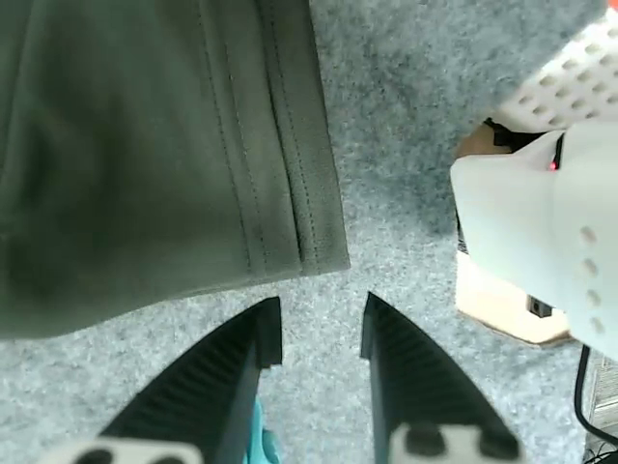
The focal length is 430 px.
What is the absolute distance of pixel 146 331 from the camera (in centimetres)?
16.1

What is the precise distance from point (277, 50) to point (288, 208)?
2.04 inches

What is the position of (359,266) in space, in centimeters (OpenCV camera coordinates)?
(2.1, 1.3, 17.5)

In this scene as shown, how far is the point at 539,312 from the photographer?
211mm

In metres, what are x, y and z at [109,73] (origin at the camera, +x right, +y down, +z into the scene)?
(-0.059, -0.048, 0.131)

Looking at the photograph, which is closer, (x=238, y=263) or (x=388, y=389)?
(x=388, y=389)

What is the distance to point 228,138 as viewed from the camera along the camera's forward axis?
143 millimetres

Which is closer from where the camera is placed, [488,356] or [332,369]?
[332,369]

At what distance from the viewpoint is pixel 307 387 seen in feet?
0.61

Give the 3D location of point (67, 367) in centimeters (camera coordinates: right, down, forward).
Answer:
(-8.7, 4.8, 15.7)

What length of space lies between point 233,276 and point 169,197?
0.04 metres

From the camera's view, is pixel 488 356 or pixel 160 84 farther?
pixel 488 356

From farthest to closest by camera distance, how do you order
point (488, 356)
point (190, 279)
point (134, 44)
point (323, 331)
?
point (488, 356)
point (323, 331)
point (190, 279)
point (134, 44)

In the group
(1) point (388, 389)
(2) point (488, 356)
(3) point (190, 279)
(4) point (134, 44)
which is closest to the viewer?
(1) point (388, 389)

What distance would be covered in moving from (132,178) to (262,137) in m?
0.04

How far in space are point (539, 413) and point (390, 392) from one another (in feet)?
0.62

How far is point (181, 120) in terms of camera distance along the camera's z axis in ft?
0.46

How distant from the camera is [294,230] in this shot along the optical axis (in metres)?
0.16

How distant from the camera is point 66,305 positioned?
5.64 inches

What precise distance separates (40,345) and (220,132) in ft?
0.32

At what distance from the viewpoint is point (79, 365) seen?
0.520 feet

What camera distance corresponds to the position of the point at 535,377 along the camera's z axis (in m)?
0.22

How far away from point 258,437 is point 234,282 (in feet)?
0.20
